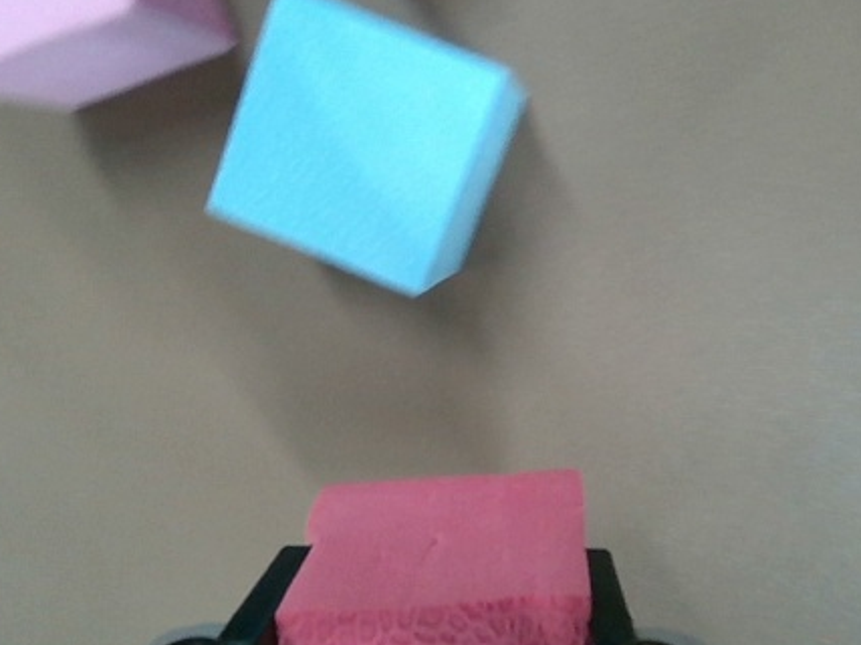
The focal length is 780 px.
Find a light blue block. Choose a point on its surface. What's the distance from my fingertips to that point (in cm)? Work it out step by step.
Where the fingertips would meet: pixel (443, 616), depth ~ 16.4 cm
Light blue block: pixel (372, 130), depth ~ 18.9 cm
Ahead = object depth - fingertip depth = 18.9 - 16.4 = 2.5 cm
Right of the fingertips ~ -1.9 cm
Down from the fingertips ~ -10.8 cm
Total distance = sqrt(ahead**2 + right**2 + down**2) = sqrt(2.5**2 + (-1.9)**2 + (-10.8)**2) = 11.2 cm
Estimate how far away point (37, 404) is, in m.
0.284
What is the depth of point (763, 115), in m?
0.236
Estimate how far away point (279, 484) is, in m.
0.277
